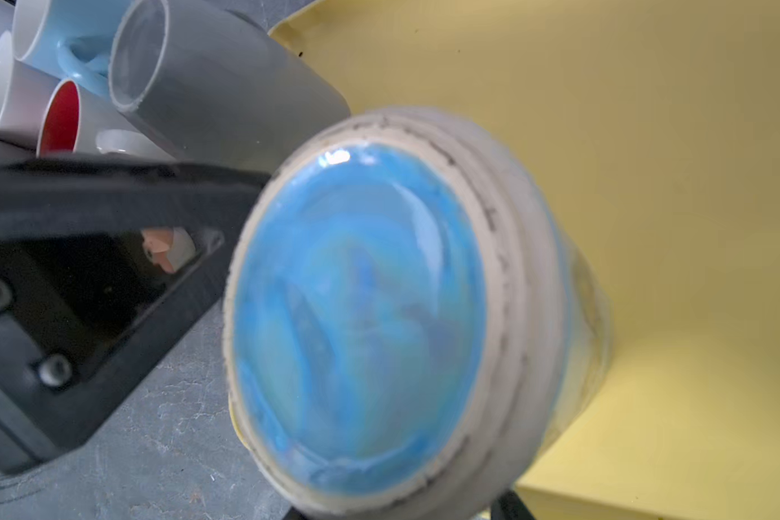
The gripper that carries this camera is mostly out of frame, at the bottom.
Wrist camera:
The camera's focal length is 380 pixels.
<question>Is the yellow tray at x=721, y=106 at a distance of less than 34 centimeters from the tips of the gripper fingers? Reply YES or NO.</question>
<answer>YES</answer>
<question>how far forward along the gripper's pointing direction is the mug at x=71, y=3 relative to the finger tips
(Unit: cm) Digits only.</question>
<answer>25.2</answer>
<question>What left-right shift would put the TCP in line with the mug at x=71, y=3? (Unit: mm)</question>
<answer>left: 223</answer>
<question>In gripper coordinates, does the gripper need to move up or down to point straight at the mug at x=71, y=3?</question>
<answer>up</answer>
